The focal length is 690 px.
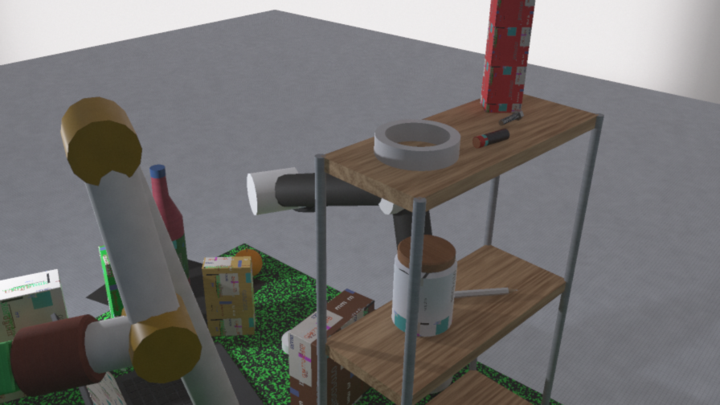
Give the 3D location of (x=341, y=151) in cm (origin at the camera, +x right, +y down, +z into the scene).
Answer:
(-2.2, -6.0, 80.9)

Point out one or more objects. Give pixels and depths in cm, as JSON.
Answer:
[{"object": "pencil", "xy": [483, 292], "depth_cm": 101.4}, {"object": "box", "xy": [229, 296], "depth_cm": 133.5}, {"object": "bolt", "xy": [513, 116], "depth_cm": 90.1}]

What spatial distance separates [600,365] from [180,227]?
1.59 metres

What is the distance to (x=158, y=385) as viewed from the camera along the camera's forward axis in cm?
123.2

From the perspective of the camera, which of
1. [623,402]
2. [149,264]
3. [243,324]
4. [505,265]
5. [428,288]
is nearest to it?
[149,264]

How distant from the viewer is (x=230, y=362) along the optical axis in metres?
1.29

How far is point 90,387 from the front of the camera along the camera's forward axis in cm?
101.0

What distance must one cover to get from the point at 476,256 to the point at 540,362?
1.39m

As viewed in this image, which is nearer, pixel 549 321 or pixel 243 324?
pixel 243 324

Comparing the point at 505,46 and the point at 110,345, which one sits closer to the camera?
the point at 110,345

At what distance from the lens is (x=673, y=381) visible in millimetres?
2282

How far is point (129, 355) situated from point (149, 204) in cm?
15.8

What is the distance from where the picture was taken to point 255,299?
4.898 feet

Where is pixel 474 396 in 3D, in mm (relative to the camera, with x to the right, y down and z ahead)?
(202, 342, 1214)

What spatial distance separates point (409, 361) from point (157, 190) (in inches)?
30.46

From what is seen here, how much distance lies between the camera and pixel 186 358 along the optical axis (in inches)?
28.06

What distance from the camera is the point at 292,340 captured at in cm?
108.7

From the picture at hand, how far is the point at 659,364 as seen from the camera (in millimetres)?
2356
